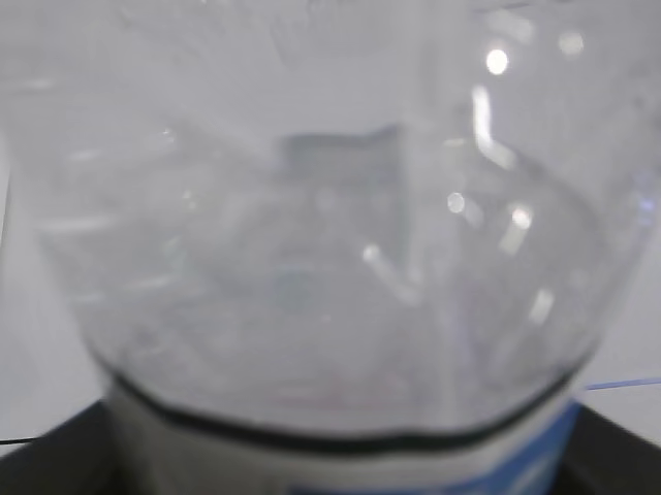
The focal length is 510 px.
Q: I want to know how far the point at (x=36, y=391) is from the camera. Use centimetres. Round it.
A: 42 centimeters
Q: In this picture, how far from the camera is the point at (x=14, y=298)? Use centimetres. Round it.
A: 44 centimeters
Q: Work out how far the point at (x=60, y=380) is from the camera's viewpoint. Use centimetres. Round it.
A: 42 centimeters
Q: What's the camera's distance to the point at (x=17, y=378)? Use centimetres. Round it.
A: 42 centimeters
